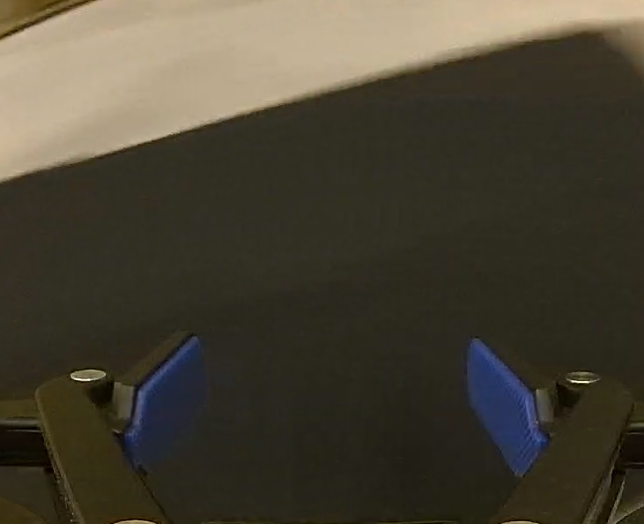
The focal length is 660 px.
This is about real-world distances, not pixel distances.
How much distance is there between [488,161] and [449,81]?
0.065 metres

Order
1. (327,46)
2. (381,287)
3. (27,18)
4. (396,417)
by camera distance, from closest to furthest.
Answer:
(396,417) < (381,287) < (327,46) < (27,18)

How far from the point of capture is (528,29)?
1.118 ft

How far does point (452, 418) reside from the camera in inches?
8.29

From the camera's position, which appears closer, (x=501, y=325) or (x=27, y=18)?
(x=501, y=325)

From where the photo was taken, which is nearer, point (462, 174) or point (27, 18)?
point (462, 174)

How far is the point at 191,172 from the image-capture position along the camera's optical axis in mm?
324

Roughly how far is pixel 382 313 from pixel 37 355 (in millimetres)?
150

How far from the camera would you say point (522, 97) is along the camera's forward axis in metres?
0.305

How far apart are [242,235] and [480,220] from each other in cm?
10.2

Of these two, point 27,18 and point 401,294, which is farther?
point 27,18

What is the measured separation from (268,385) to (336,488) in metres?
0.049

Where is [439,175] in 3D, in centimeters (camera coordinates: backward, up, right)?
(-28.4, 3.8, 5.1)

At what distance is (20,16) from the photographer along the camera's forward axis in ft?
4.109

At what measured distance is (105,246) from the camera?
30.4cm

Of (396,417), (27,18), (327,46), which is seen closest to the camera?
(396,417)

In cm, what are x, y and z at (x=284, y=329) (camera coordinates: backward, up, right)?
(-24.9, -2.6, -1.4)

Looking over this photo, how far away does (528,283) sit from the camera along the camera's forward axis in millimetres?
237

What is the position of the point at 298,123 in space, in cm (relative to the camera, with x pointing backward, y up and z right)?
(-33.0, 7.0, -1.2)

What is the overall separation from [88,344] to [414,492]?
0.489 ft

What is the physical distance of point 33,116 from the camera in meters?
0.406

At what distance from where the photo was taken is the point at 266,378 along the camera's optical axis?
23.7 centimetres

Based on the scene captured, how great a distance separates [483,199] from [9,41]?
44.9 cm
